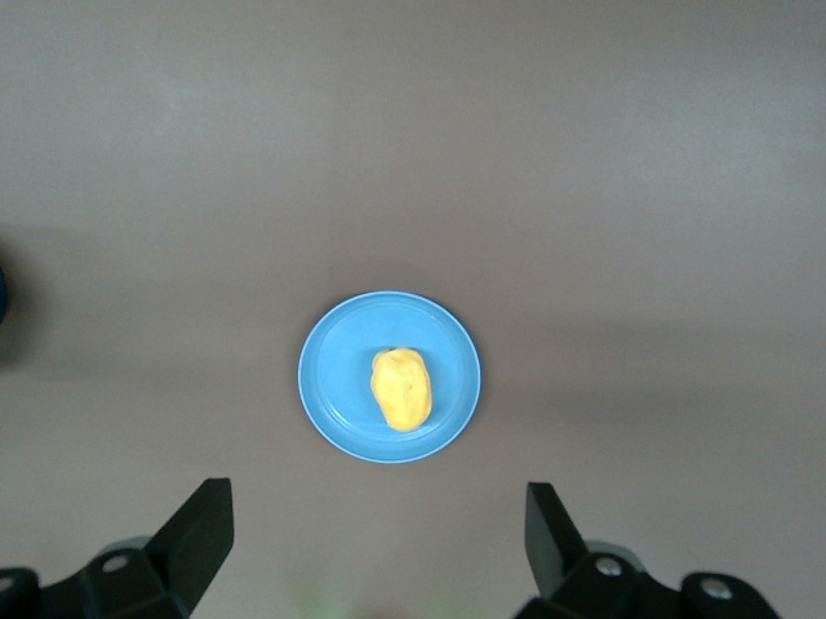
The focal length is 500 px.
Operator: Vector, fingertips to the yellow potato, camera axes x right, y down, z forward, centimeters.
Robot: (-0.5, 1.1, 34.5)
